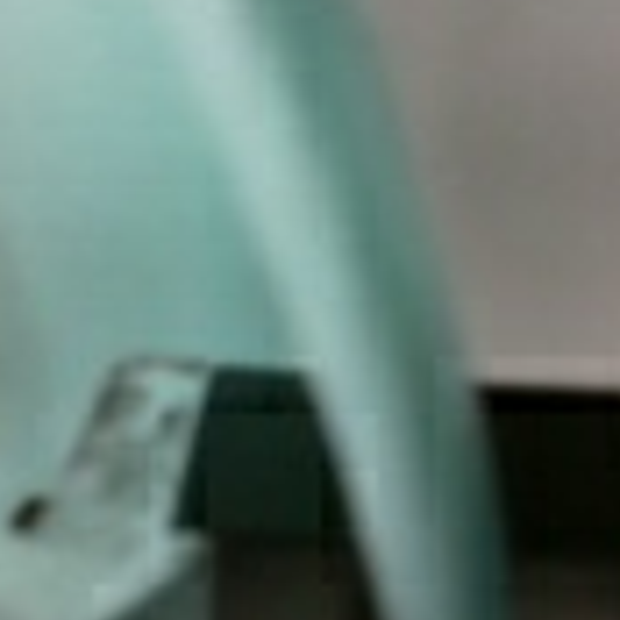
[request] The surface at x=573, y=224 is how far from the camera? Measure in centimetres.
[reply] About 19.3 cm from the camera.
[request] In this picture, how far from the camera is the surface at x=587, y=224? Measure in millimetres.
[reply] Maybe 192 mm.
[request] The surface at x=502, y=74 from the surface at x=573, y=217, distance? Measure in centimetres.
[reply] They're about 2.9 cm apart.
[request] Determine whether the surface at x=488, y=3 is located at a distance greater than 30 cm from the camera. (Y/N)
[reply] N
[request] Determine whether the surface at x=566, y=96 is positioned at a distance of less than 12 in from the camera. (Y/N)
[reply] Y
